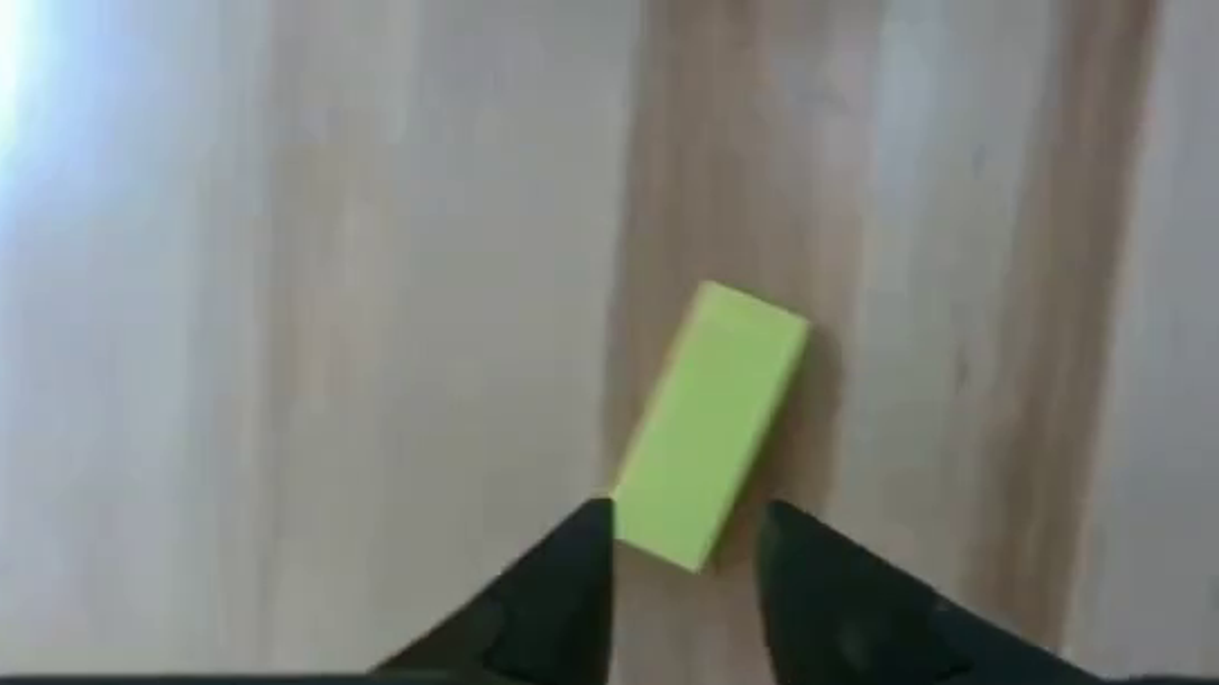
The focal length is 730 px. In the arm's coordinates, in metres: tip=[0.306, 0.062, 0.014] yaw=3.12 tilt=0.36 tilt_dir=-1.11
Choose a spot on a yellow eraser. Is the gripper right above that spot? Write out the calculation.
Yellow eraser: pixel (719, 394)
Going straight down, the gripper lands at: (706, 518)
Offset right in the image ≈ 0.002 m
Offset up in the image ≈ 0.022 m
Image right, in the arm's axes = (cos(yaw), sin(yaw)) = (cos(3.12), sin(3.12)) = (-1.000, 0.022)
Image up, in the arm's axes = (-sin(yaw), cos(yaw)) = (-0.022, -1.000)
Move = offset right * image right + offset up * image up = 0.002 * (-1.000, 0.022) + 0.022 * (-0.022, -1.000) = (-0.002, -0.022) m
New position = tip + move = (0.306, 0.062) + (-0.002, -0.022) = (0.304, 0.040) m
Length of the move = sqrt((-0.002)^2 + (-0.022)^2) = 0.022 m
Lined up (within 0.02 m)? 0.022 >= 0.02, so no
